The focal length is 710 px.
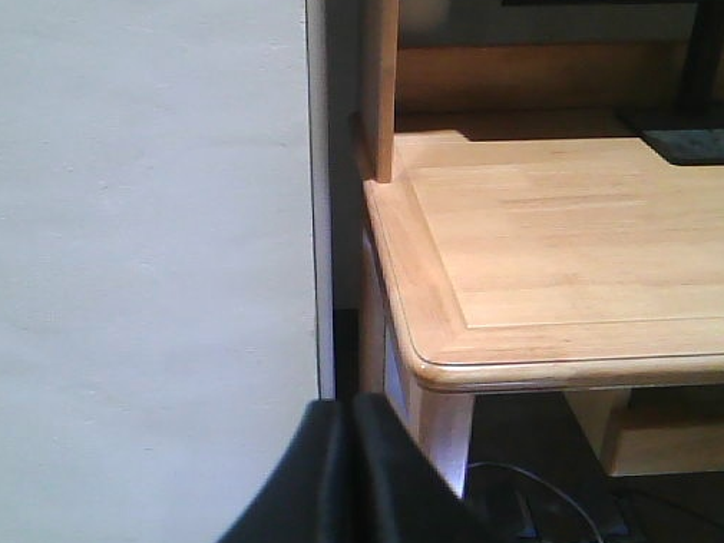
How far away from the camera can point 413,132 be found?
2.737ft

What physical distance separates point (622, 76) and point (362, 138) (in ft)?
1.162

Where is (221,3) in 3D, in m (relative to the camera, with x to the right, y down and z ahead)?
(-0.119, -0.227, 0.601)

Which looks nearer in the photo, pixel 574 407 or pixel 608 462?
pixel 608 462

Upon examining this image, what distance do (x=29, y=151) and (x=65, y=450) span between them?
1.219 ft

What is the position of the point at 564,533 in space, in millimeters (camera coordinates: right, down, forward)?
(354, 460, 1264)

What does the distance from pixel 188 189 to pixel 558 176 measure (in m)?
0.366

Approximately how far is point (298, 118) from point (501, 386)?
33.0cm

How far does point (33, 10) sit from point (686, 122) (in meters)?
0.693

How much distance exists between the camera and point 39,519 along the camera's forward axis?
2.899 feet

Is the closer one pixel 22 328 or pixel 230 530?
pixel 230 530

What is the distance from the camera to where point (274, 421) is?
0.842 meters

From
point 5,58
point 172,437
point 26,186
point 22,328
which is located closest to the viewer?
point 5,58

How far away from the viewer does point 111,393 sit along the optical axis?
31.40 inches

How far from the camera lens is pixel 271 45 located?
0.622 metres

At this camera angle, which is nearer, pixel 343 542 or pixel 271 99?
pixel 343 542

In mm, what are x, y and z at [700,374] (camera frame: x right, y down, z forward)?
(218, 67, 467)

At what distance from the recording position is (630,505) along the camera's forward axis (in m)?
1.322

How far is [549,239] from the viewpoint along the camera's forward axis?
1.977 feet

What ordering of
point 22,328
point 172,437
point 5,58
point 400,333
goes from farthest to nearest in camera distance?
point 172,437
point 22,328
point 5,58
point 400,333

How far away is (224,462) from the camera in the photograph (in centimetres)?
86.6

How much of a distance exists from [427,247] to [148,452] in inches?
18.33

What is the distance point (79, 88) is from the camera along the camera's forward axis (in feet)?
2.052
